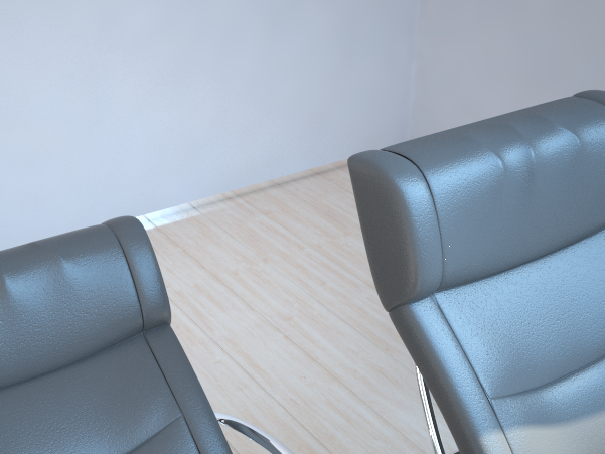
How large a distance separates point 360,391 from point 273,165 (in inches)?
68.8

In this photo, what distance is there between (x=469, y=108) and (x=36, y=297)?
3.11 metres

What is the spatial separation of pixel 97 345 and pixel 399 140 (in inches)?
128

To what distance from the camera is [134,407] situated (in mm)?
2024

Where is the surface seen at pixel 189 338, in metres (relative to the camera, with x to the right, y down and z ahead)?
(-0.43, 0.43, 3.40)

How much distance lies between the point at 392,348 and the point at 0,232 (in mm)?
1782

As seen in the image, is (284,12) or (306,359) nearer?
(306,359)

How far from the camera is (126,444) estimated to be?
1.98 meters

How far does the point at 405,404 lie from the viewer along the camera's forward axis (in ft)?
10.1

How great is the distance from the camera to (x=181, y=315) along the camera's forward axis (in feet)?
11.6

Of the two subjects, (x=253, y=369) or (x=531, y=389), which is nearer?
(x=531, y=389)

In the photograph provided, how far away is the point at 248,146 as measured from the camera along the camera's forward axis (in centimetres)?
446

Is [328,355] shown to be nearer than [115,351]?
No

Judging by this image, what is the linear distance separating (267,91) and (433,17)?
99cm

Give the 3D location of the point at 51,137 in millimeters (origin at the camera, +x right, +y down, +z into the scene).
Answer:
(-1089, -390, 3818)

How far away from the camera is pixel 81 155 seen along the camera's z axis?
393cm

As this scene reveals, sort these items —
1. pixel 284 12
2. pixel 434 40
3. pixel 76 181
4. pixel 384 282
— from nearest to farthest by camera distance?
pixel 384 282, pixel 76 181, pixel 284 12, pixel 434 40

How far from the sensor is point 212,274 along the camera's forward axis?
3.84 metres

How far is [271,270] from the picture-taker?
3.88 m

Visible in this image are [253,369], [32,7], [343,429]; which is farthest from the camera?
[32,7]

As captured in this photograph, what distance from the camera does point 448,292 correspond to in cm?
188

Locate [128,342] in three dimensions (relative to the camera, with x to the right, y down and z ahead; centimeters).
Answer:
(-42, 28, 213)

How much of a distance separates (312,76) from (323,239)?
2.96 ft
